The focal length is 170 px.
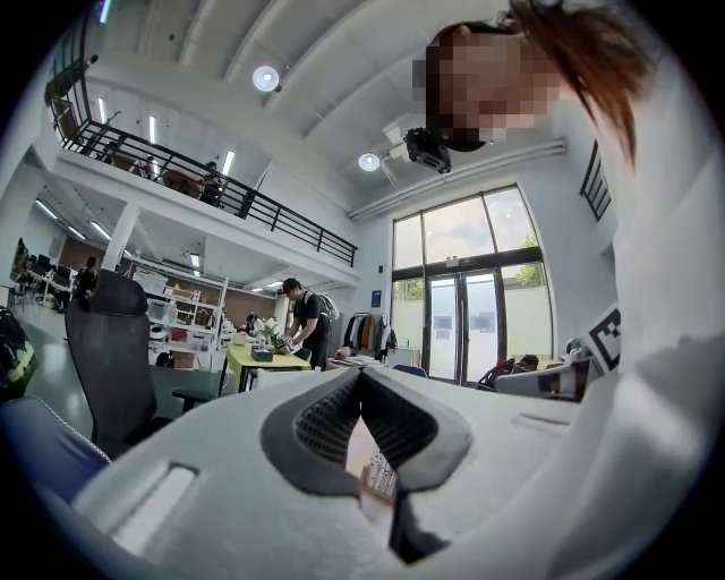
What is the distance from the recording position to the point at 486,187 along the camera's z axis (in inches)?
132.07

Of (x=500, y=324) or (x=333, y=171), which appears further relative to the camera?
(x=333, y=171)

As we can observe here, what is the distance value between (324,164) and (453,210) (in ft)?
13.142

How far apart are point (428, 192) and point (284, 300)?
22.613 ft

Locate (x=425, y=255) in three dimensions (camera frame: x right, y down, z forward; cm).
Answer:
(160.6, -78.7, 416.5)

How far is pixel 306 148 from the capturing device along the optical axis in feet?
13.226

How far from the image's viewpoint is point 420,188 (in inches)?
157.37

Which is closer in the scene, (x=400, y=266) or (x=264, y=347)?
(x=264, y=347)

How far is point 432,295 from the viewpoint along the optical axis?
3824 mm

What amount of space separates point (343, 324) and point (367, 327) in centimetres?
128.9

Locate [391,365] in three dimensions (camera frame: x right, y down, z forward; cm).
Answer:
(62.6, 170.2, 345.1)

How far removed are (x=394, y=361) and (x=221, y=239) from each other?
4161 mm

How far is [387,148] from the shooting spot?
388.3cm

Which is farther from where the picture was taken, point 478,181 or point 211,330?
point 478,181

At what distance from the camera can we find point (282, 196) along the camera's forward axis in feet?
12.440

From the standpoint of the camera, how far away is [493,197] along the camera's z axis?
3.327 metres

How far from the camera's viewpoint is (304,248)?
368.8cm

